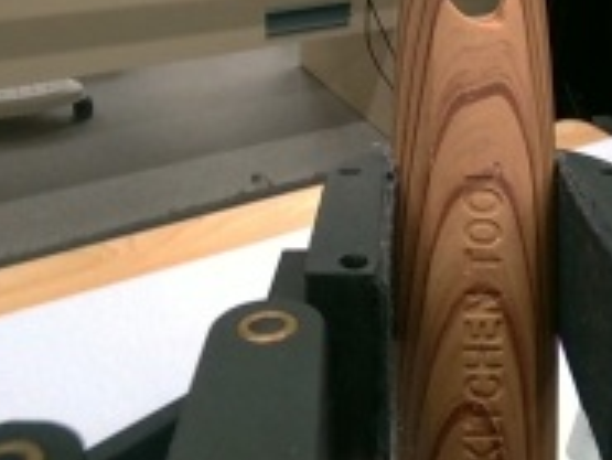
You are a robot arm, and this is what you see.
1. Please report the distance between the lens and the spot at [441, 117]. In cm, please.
I'd say 9.3 cm.
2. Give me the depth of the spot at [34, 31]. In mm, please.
Estimated at 1388 mm.
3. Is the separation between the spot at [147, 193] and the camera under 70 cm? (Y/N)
N
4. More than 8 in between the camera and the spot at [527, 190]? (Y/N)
N
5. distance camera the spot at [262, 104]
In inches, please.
Looks like 80.6 in.
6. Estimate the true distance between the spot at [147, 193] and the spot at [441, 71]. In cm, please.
162.8 cm or so.
